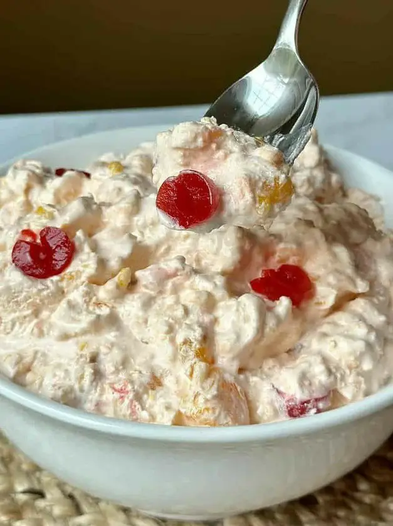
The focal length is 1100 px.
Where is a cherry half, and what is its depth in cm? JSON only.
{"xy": [188, 198], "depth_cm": 32.9}
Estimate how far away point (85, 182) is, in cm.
41.1
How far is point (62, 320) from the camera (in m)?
0.345
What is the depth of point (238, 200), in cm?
33.1
